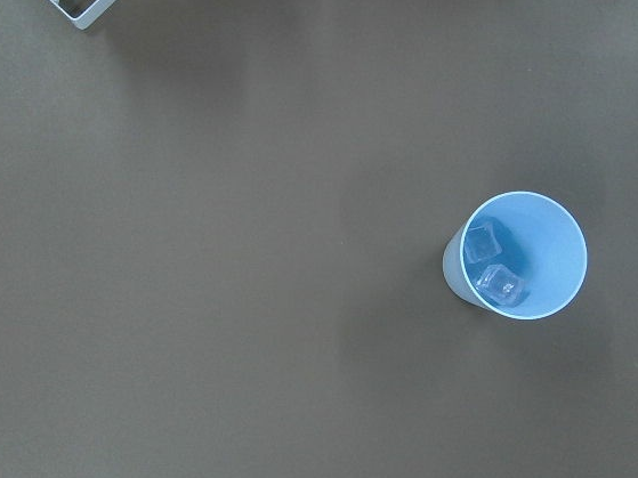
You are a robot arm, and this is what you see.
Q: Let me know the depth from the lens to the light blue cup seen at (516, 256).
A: 0.38 meters
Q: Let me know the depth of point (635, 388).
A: 0.39 meters
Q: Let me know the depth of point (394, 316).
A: 0.39 meters
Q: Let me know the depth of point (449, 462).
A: 0.38 meters
